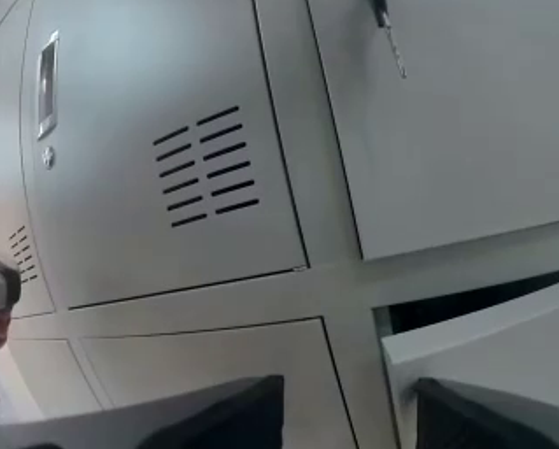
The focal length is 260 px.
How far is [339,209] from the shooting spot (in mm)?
139

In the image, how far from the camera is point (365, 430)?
148mm

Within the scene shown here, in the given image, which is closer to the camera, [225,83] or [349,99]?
[349,99]

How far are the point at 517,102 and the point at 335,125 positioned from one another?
0.308 ft

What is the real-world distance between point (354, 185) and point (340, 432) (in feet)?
0.571

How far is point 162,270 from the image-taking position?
0.612 ft

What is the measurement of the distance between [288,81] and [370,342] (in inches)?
6.21

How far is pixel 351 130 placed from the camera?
4.64 inches

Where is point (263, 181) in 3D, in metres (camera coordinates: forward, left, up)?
(0.152, 0.009, 0.024)

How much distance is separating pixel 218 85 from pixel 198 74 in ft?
0.057

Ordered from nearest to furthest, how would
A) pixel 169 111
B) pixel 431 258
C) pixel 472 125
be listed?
1. pixel 472 125
2. pixel 431 258
3. pixel 169 111

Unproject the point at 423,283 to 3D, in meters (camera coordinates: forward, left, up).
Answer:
(0.126, -0.077, -0.031)

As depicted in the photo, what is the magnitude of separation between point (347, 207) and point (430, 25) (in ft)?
0.337

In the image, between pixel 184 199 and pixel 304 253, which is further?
pixel 184 199

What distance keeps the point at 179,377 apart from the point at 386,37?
0.267 meters

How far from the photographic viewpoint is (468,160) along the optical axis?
102 millimetres

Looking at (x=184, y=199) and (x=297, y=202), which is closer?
(x=297, y=202)

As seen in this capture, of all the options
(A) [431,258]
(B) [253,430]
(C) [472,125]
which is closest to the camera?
(B) [253,430]

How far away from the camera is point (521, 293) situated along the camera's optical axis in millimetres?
106

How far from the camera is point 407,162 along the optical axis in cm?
11.1

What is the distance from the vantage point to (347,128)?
118mm

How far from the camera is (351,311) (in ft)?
0.467

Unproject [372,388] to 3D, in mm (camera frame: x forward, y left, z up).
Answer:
(143, -56, -106)
